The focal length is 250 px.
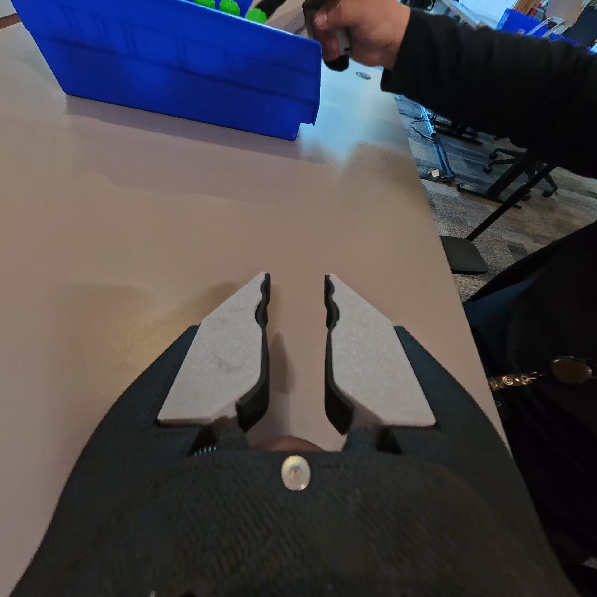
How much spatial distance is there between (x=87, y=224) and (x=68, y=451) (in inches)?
6.39

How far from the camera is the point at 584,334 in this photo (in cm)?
25.6

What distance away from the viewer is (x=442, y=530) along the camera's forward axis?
1.68 inches

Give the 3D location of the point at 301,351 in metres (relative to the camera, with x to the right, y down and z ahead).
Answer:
(0.002, 0.039, 0.185)

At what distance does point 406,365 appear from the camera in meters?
0.078

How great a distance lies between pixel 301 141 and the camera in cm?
34.3

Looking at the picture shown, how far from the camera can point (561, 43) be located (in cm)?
27.2

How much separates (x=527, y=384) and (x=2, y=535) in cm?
42.3

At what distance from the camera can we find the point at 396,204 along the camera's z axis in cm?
31.4

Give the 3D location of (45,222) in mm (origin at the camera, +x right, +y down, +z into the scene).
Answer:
(-194, -58, 193)

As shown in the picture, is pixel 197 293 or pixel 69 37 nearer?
pixel 197 293

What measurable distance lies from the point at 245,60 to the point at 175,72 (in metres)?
0.075

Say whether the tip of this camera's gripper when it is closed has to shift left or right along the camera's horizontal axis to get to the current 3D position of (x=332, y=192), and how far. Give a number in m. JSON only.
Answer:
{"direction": "right", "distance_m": 0.040}

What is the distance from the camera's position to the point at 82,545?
1.72 inches

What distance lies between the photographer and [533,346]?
28.9 cm

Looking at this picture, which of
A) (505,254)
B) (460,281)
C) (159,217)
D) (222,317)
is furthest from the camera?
(505,254)

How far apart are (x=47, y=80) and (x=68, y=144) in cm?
12.8

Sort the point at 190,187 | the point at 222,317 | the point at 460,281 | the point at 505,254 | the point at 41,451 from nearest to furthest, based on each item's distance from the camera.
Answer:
the point at 222,317
the point at 41,451
the point at 190,187
the point at 460,281
the point at 505,254

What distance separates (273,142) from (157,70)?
0.137 meters

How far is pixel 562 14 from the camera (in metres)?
1.495

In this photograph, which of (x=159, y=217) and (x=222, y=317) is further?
(x=159, y=217)

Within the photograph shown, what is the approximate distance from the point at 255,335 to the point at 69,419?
128 millimetres

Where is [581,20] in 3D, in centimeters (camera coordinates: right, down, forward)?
(212.7, -208.7, 187.9)

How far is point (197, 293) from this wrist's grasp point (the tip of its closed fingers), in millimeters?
86

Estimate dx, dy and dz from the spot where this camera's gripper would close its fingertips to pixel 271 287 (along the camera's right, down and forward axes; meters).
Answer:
(-0.022, 0.005, 0.056)

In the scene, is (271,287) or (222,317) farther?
(271,287)

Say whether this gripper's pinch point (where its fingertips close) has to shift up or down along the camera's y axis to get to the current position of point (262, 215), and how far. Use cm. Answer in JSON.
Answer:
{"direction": "up", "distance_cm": 6.9}
